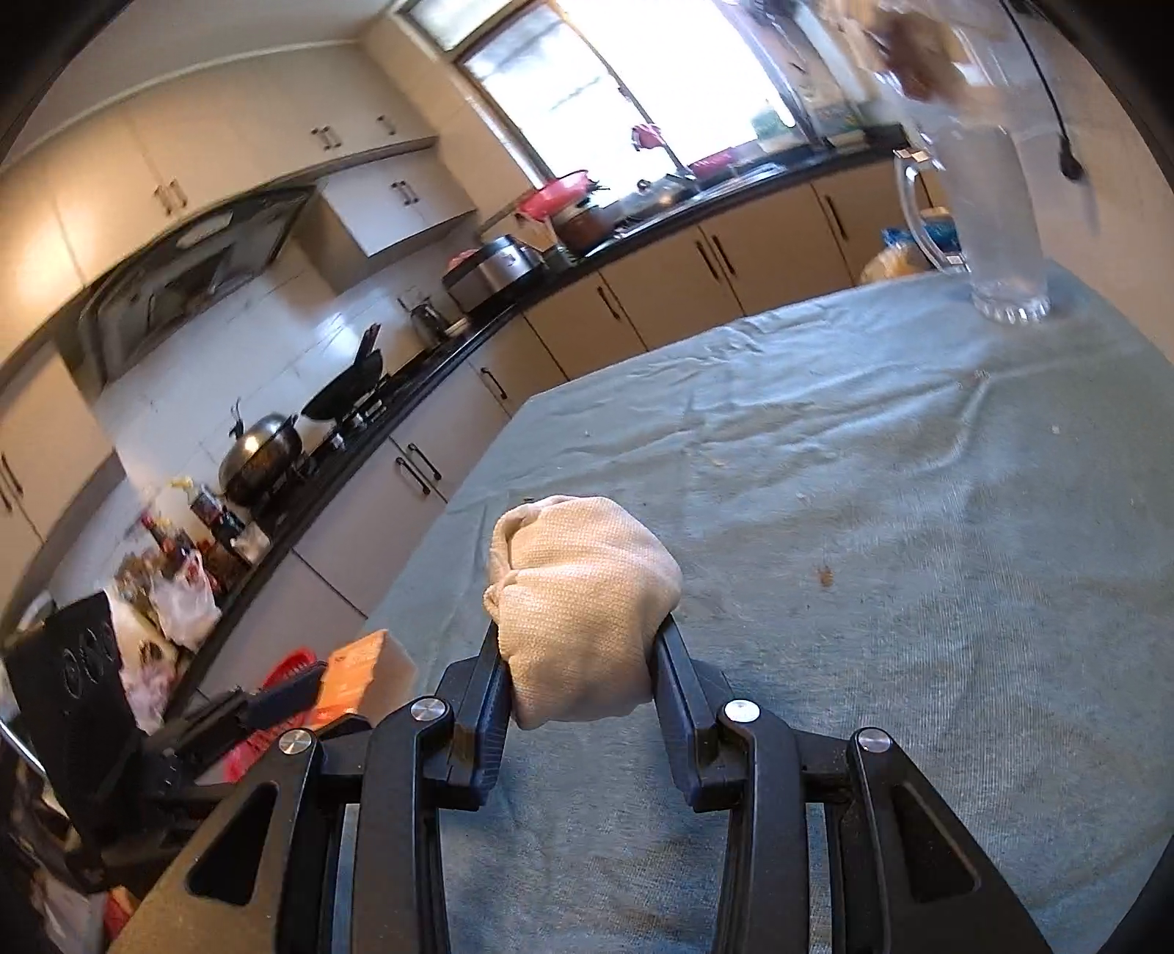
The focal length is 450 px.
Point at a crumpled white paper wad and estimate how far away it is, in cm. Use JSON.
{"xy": [580, 588], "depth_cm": 10.2}
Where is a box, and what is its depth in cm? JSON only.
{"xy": [353, 672], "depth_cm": 16.5}
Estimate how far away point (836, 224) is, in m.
0.907
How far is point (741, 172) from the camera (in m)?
1.218
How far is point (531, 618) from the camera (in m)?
0.099
